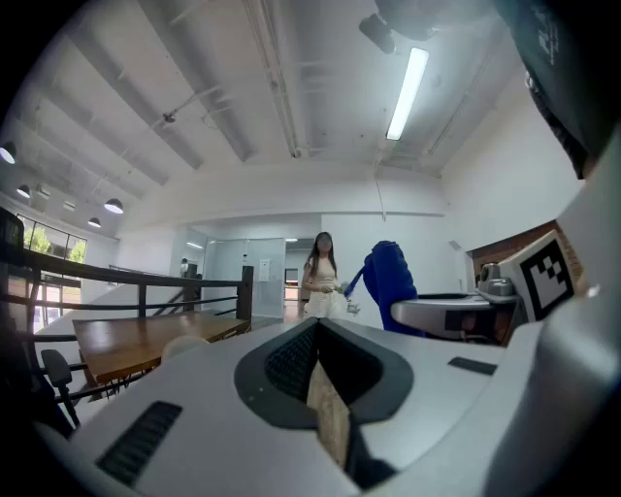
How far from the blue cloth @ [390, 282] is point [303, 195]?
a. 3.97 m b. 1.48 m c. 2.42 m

c

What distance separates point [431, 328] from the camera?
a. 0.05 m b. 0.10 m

b

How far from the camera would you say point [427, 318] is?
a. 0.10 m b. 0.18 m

a

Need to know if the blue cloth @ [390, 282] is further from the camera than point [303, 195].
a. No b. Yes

a

